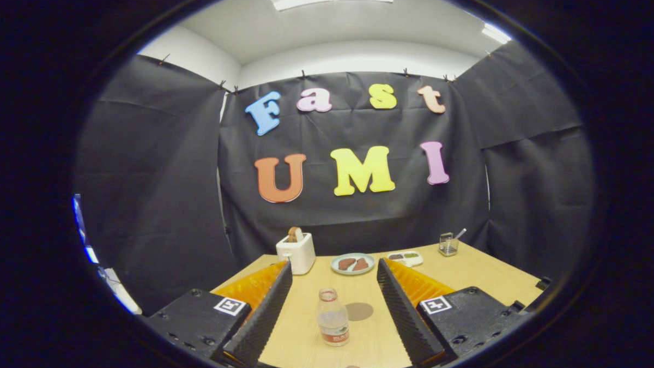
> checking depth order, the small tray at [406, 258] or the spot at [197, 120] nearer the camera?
The small tray at [406, 258]
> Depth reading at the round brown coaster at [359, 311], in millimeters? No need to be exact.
Around 372 mm
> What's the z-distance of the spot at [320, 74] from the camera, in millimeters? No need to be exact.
Around 1095 mm
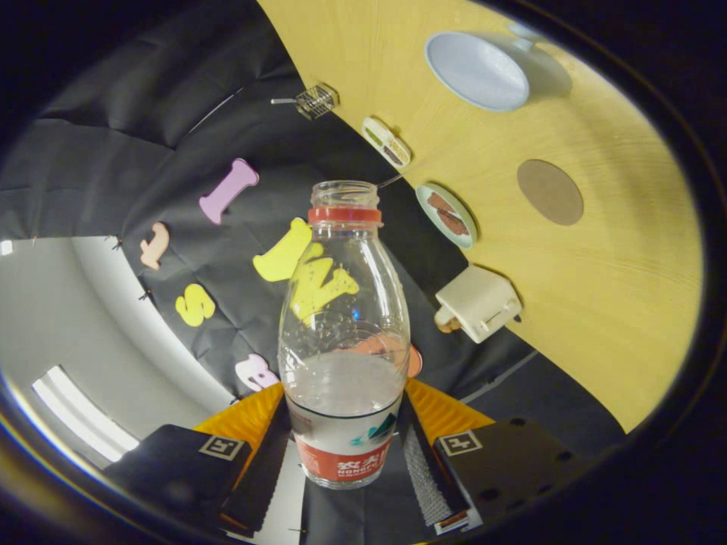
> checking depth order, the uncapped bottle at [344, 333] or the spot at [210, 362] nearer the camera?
The uncapped bottle at [344, 333]
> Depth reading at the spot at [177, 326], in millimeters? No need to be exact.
Around 1041 mm
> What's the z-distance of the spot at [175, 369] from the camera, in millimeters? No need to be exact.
Around 1192 mm
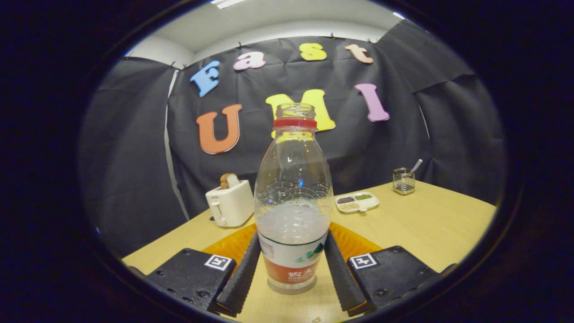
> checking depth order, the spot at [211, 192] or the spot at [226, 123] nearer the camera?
The spot at [211, 192]
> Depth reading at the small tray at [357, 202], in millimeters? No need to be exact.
Around 484 mm
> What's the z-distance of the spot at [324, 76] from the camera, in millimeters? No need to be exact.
Around 724 mm
